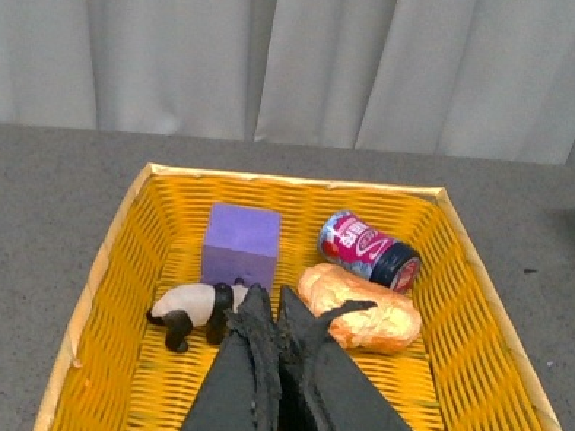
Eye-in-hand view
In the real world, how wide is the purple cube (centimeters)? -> 5.7 centimetres
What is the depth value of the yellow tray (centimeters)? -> 40.3 centimetres
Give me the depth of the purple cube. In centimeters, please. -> 46.1 centimetres
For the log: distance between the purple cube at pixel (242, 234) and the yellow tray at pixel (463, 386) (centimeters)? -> 19.1 centimetres
